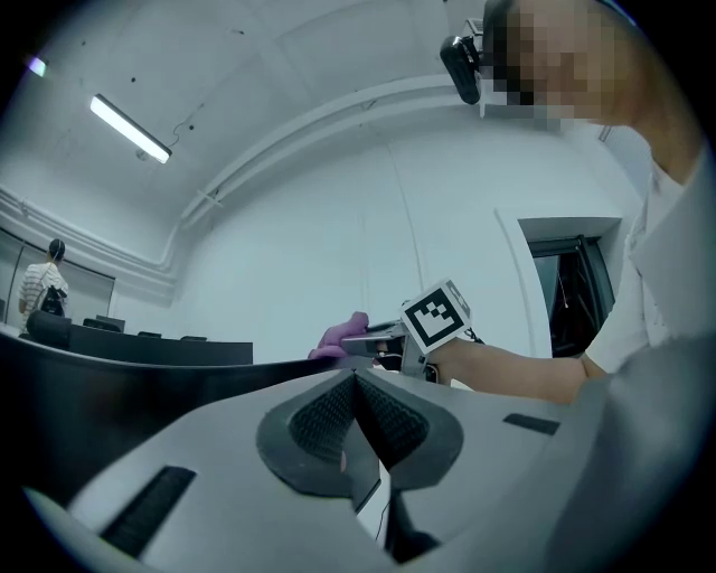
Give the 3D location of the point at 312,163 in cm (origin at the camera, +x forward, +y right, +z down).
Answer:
(158.1, -46.0, -133.6)

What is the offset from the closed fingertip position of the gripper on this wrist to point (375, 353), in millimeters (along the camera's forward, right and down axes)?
(124, 21, 43)

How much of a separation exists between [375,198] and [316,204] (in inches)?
20.93

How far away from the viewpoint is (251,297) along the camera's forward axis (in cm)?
134.9

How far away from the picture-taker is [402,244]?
0.970 metres

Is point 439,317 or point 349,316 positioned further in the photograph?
point 349,316

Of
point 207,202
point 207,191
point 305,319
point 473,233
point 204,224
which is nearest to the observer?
point 473,233

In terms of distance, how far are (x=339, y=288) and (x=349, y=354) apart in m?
0.790

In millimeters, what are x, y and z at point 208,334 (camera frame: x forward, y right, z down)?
(1490, -1615, 528)

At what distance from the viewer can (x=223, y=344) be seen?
1.678ft

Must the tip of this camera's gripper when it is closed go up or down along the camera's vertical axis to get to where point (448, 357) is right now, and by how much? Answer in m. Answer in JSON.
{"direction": "down", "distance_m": 0.044}

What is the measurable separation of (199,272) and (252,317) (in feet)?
5.329

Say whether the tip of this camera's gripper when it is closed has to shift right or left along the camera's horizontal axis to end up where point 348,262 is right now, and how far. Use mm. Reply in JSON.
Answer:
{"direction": "left", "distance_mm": 50}

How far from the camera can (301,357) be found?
3.326 ft

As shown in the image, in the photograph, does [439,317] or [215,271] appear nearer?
[439,317]

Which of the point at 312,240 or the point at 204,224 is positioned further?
the point at 204,224

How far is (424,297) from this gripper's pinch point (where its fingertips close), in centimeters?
11.7

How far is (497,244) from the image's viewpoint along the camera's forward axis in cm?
75.0

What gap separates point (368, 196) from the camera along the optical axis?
1.165m

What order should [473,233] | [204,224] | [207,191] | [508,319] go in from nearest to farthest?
[508,319], [473,233], [207,191], [204,224]

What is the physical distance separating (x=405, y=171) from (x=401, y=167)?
7.1cm

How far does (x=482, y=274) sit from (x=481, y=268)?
3.7cm

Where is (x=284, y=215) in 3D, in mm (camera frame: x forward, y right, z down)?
(1474, -667, -676)

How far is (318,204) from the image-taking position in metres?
1.340

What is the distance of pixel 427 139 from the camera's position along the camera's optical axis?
1132mm

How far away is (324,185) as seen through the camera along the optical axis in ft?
4.547

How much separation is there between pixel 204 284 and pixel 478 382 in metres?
2.689
